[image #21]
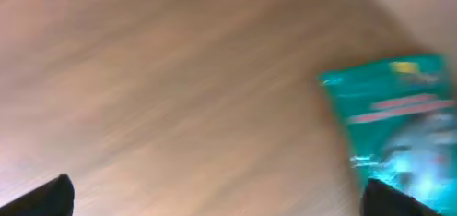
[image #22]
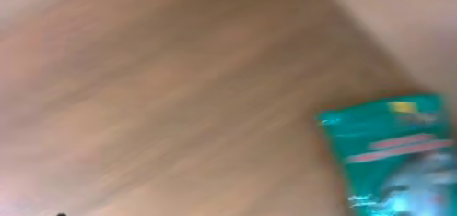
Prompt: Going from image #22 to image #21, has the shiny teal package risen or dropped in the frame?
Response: Risen

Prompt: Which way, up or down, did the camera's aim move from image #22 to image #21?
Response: Down

